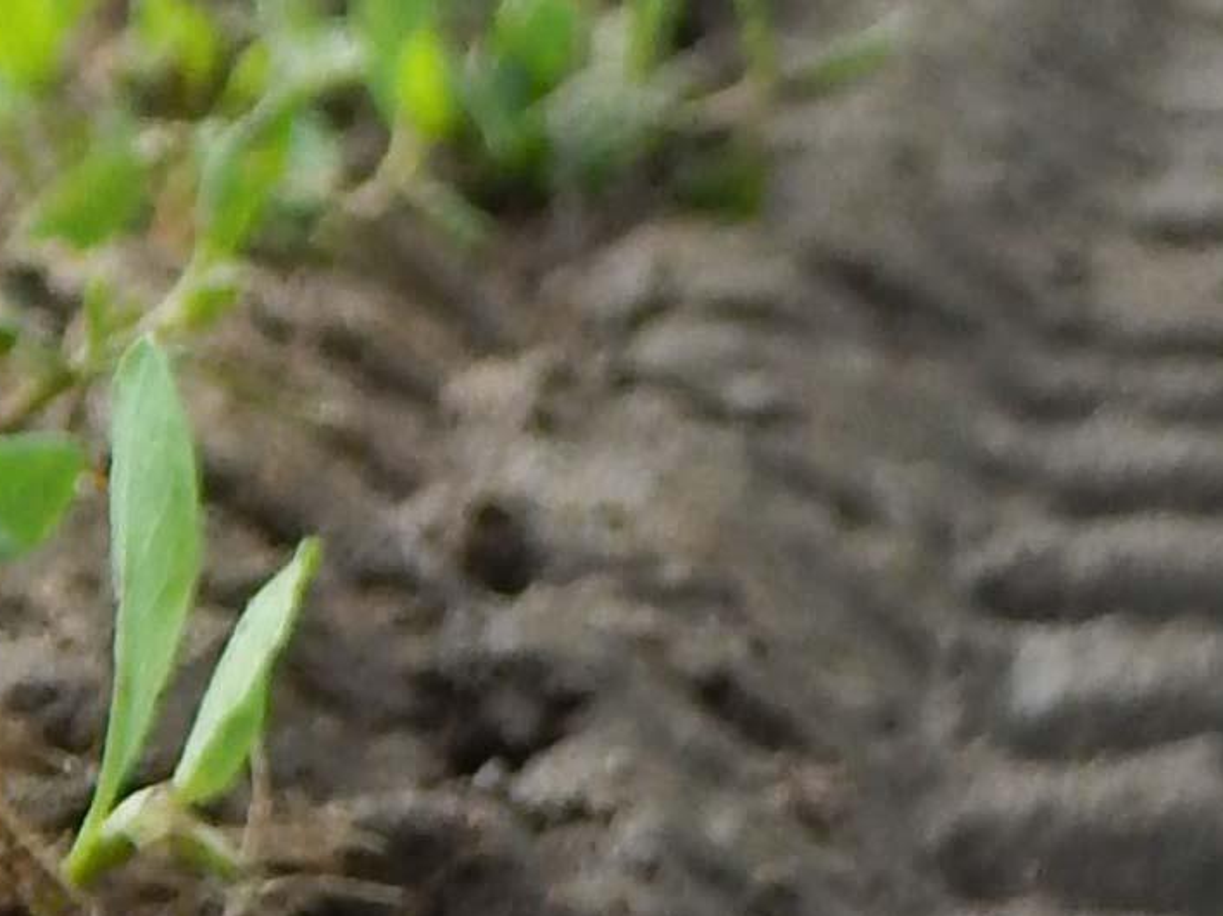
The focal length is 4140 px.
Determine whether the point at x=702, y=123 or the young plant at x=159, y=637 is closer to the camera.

young plant at x=159, y=637

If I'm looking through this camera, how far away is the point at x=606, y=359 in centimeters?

31.6

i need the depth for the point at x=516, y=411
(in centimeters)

30.5

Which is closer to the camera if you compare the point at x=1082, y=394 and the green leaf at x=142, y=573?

green leaf at x=142, y=573

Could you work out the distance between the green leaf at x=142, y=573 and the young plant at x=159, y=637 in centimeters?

0.4

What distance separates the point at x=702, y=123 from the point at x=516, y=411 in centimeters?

5.5

